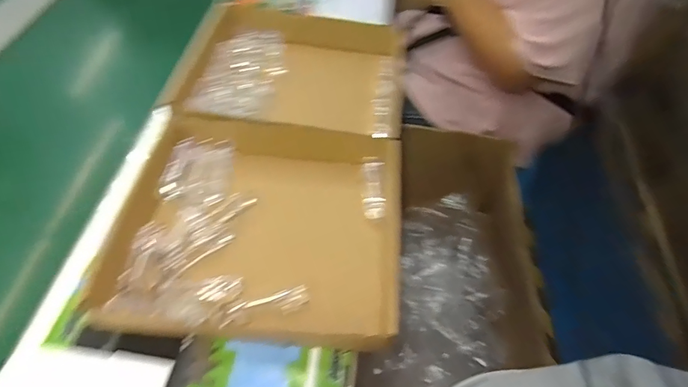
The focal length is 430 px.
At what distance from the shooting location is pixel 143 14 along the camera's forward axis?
2.922 ft

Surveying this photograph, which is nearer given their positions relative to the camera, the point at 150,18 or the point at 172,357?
the point at 172,357

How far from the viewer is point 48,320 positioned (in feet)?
1.45

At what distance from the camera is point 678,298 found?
1.22 m

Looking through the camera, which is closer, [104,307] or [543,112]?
[104,307]

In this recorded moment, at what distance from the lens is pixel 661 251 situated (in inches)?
50.24

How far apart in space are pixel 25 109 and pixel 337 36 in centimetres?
56.7

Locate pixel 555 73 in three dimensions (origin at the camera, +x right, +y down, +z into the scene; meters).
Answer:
(0.409, -0.233, 0.823)

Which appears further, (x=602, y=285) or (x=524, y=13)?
(x=602, y=285)

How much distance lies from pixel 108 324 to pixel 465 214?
0.68m

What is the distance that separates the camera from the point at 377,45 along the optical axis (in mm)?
716

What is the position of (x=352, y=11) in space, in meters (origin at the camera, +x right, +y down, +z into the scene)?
(0.019, -0.426, 0.996)

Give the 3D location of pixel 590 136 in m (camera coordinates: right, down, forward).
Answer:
(0.673, -0.157, 1.166)

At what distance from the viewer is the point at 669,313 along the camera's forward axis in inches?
49.45

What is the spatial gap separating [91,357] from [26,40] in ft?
2.09

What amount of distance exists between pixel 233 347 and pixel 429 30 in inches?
31.73

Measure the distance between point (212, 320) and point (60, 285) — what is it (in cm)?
17.3

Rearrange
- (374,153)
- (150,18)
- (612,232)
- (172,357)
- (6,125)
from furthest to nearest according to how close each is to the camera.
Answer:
(612,232) > (150,18) > (6,125) > (374,153) > (172,357)

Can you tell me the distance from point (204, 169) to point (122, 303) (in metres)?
0.20

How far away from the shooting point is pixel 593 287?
1.40 m

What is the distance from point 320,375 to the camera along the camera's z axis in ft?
1.41

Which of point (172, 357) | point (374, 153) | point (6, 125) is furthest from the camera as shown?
point (6, 125)

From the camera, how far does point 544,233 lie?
4.733 feet
